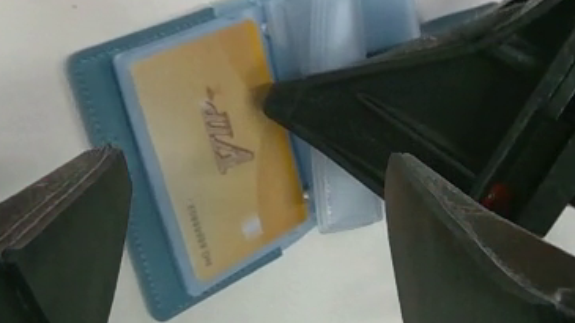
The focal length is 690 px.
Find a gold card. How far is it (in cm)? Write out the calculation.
Location: (222, 147)
Opposite edges: (191, 41), (258, 251)
Size in pixels = sqrt((258 - 191)**2 + (251 - 41)**2) = 220 px
Actual size ~ 8.6 cm
Depth = focal length * actual size / size in pixels = 690 * 8.6 / 220 = 27.0 cm
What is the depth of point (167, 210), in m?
0.246
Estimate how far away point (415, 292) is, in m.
0.114
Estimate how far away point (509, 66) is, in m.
0.212
